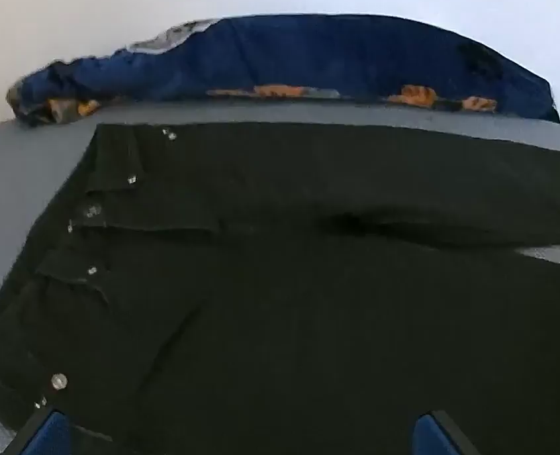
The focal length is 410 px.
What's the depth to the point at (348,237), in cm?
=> 31.0 centimetres.
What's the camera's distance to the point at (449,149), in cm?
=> 43.4 centimetres.
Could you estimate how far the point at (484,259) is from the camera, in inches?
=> 11.8 inches.
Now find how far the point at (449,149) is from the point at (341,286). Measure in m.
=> 0.257 metres.
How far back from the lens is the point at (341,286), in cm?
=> 27.5 centimetres.
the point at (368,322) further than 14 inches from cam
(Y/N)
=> N.
